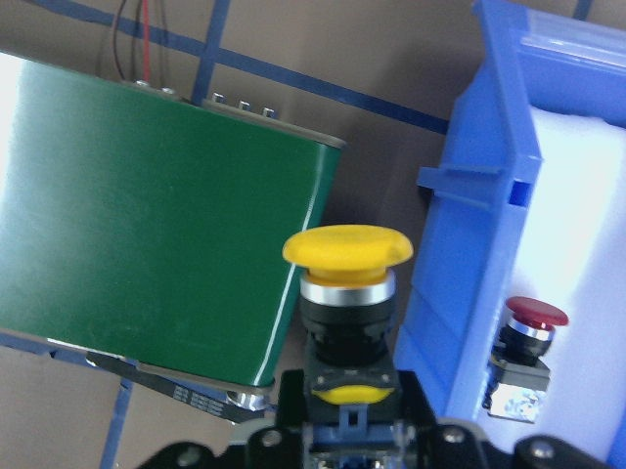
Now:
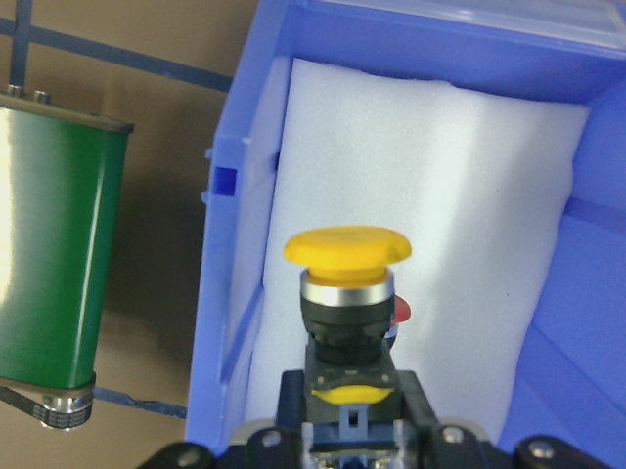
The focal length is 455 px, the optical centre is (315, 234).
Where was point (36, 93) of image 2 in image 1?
[259, 108]
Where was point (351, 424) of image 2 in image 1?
moved
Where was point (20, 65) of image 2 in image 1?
[204, 83]
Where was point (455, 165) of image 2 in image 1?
[605, 193]
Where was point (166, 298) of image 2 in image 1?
hidden
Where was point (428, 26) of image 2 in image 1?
[615, 71]
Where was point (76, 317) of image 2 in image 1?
[270, 317]
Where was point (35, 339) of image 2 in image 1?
[228, 337]
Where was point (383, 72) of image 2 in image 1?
[548, 108]
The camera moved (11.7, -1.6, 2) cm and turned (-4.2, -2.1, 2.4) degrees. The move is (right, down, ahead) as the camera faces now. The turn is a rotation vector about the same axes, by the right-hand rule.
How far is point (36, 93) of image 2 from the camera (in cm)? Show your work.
In image 1: (259, 108)
Lens distortion: small
With the camera's turn undone = (259, 108) rotated by (4.2, 2.1, -2.4) degrees = (269, 74)
Parallax in x = 269 − 36 = 233 px
Pixels from centre = 269 − 315 = -46 px
Depth = (focal length × move right − pixels from centre × move ahead) / parallax = (455 × 11.7 − (-46) × 2) / 233 = (5323.5 − (-92)) / 233 = 5415.5 / 233 = 23.2 cm
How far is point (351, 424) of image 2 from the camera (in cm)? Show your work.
In image 1: it moved, so can't triangulate
Estimated depth ≈ 13.4 cm
